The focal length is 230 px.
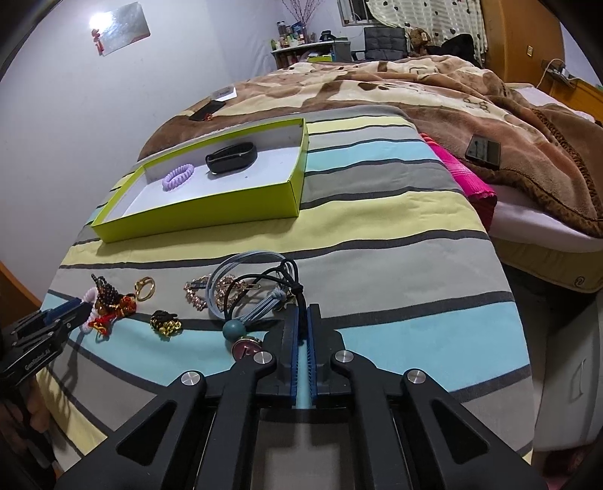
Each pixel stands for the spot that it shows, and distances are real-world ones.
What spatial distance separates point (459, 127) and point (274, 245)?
0.55 metres

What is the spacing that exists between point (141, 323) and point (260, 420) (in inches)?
4.65

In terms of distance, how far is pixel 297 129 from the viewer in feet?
0.84

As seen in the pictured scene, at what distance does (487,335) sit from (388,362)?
6.2 cm

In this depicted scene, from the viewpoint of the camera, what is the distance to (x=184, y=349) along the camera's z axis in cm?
12.5

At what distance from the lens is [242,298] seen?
0.466 ft

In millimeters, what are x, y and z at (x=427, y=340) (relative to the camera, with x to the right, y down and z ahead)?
(66, 46, 102)

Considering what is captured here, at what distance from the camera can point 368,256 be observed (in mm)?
143

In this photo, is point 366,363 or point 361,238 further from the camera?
point 361,238

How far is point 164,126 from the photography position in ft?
2.34

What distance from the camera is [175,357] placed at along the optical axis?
0.402ft

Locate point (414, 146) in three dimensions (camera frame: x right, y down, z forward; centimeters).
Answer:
(12.9, -12.0, 21.8)

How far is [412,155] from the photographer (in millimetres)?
206

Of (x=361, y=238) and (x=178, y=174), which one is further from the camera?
(x=178, y=174)

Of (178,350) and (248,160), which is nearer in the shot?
(178,350)

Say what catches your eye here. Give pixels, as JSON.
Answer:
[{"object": "black hair tie", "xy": [264, 288]}]

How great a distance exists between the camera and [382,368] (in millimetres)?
99

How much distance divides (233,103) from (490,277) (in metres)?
0.99
